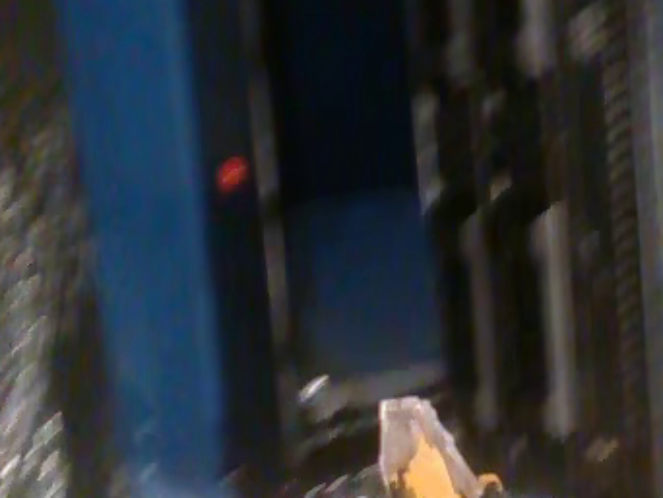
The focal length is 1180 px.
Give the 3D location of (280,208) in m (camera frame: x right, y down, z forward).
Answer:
(-0.021, -0.017, 0.489)

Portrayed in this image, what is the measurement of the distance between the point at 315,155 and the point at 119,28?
3.67 inches

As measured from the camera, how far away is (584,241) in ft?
1.118

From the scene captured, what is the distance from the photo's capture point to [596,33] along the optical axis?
12.95 inches

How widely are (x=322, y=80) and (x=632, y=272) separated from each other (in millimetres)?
208

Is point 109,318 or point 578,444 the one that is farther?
point 109,318

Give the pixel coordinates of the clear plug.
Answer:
(411, 436)

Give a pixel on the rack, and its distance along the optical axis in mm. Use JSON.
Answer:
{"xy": [499, 183], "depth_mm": 362}

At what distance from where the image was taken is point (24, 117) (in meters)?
0.411

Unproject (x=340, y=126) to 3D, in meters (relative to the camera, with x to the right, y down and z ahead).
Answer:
(0.004, -0.053, 0.511)

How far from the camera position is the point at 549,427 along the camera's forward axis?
1.171 ft

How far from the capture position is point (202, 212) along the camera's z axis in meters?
0.492

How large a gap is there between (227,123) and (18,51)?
9.6 cm

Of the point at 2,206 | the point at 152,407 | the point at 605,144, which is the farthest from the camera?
the point at 152,407

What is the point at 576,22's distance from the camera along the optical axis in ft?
1.091

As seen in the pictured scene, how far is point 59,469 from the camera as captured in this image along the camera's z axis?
417 millimetres

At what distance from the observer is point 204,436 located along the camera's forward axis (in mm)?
495

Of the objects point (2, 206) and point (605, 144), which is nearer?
point (605, 144)

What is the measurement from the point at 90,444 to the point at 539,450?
161 mm
